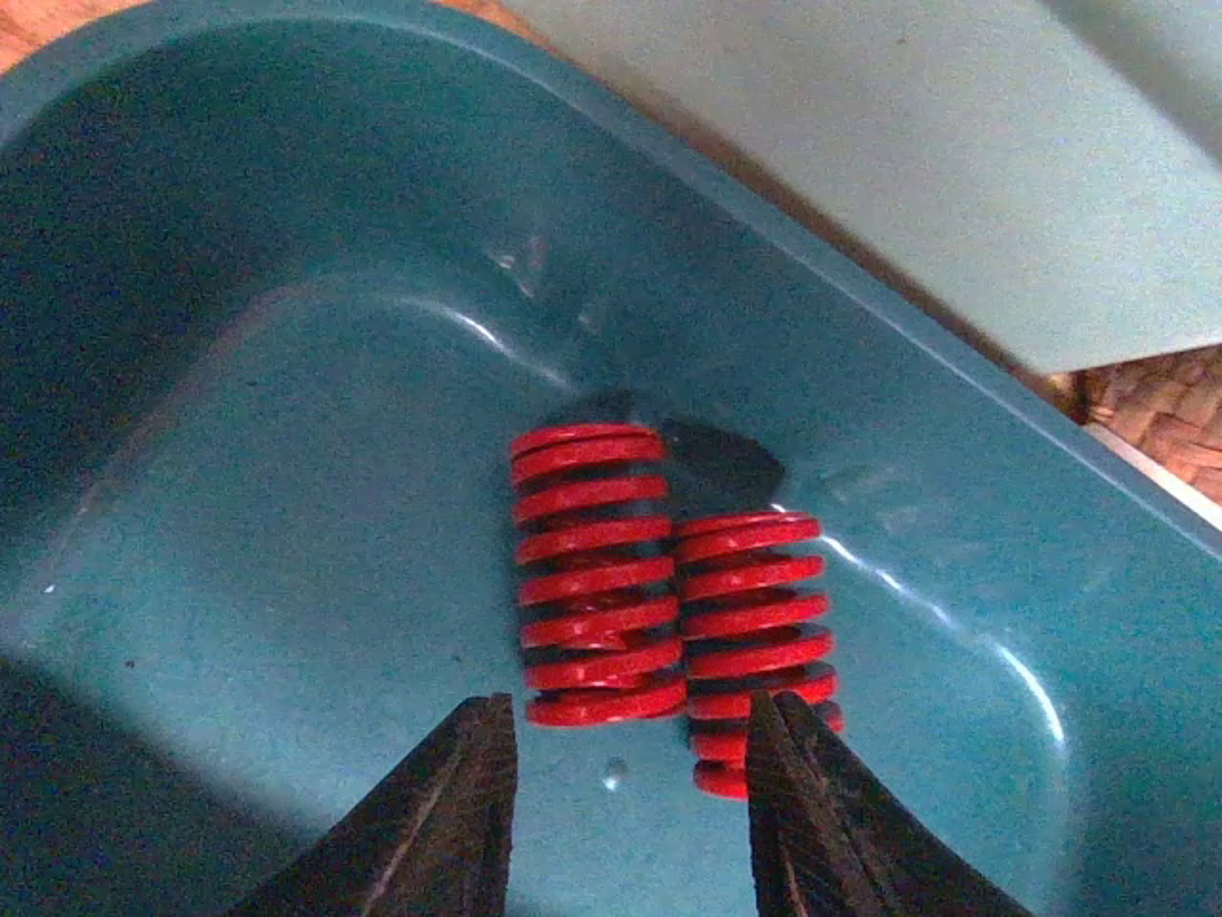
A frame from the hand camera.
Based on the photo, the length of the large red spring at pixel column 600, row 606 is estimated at 2.1 inches.
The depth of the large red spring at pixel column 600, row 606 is 5.2 inches.
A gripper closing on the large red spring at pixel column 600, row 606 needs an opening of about 1.1 inches.
